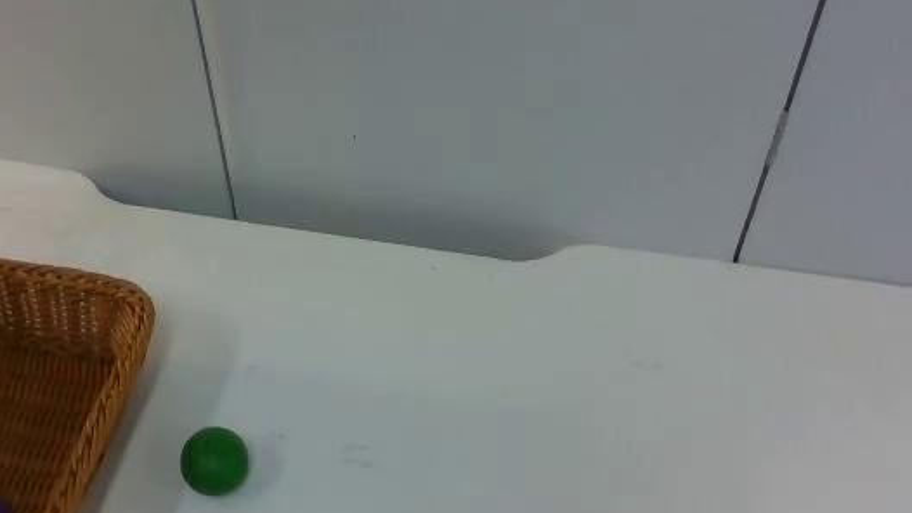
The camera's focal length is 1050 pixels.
Side to side, the width of the green ball near (214, 456) is about 43 mm.
From the viewpoint of this photo, the green ball near (214, 456) is 666 mm away.
